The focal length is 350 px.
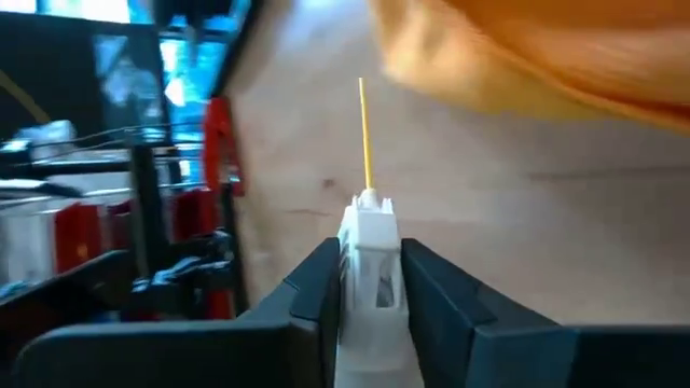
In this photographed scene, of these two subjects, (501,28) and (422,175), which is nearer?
(501,28)

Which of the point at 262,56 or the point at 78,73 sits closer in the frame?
the point at 262,56

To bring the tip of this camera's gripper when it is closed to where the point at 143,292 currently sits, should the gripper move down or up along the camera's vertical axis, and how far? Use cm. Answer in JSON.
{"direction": "down", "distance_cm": 15.9}

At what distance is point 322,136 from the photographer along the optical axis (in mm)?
284

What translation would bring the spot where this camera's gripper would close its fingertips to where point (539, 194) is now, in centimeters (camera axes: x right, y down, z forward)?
(5.8, -1.9, 1.6)

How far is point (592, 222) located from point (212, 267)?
0.710m

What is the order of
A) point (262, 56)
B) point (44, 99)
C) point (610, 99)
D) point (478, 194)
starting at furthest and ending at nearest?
point (44, 99), point (262, 56), point (478, 194), point (610, 99)

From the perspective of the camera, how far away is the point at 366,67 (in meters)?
0.215

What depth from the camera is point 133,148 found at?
101.1cm

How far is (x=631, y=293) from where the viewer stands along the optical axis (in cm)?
10.3

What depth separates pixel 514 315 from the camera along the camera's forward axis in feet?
0.205

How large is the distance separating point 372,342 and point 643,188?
8.7 centimetres

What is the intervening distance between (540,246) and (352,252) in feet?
0.249

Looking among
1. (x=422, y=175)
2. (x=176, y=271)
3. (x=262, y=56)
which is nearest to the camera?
(x=422, y=175)

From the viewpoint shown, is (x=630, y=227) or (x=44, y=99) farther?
(x=44, y=99)

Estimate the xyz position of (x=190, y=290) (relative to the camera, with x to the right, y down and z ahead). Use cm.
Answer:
(-30.3, 18.4, 67.5)

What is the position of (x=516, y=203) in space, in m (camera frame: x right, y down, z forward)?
(0.065, 0.003, 0.134)

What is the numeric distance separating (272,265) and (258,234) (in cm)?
7.3

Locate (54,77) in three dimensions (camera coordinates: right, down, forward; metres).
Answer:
(-2.075, -0.838, 2.458)

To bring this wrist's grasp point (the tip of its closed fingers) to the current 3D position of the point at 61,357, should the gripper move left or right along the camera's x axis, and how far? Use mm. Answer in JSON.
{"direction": "left", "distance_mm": 39}

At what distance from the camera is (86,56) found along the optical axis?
8.691 feet

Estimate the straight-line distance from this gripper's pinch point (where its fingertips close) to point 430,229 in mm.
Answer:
78

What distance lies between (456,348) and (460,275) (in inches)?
0.69

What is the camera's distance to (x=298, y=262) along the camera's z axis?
1.257 ft

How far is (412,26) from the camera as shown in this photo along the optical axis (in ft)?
0.377

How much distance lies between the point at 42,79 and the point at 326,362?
325.1cm

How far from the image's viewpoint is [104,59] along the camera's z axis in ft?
8.890
